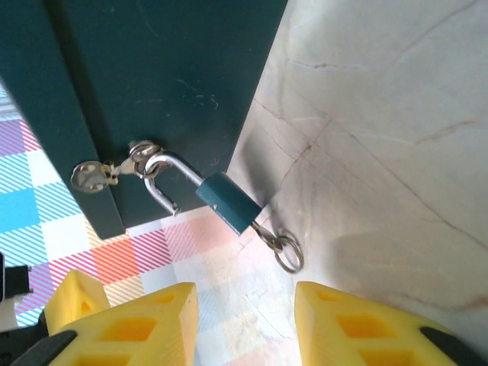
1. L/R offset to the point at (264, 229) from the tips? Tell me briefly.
About 0.009 m right, I think.
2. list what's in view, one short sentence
A padlock with a ring hanging from it, a metal latch on a dark green panel, a checkered cloth, a marbled surface and yellow gripper fingers.
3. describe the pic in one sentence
A yellow gripper is near an open padlock hanging from the metal latch of a dark green box or cabinet, with a marbled surface and a colorful checkered cloth around it.
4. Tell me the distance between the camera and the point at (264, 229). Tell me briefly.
Roughly 0.134 m.
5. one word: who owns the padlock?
Unknown
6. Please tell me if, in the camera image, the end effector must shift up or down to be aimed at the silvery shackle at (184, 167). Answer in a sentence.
I'd say up.
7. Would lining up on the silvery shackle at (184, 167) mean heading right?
no
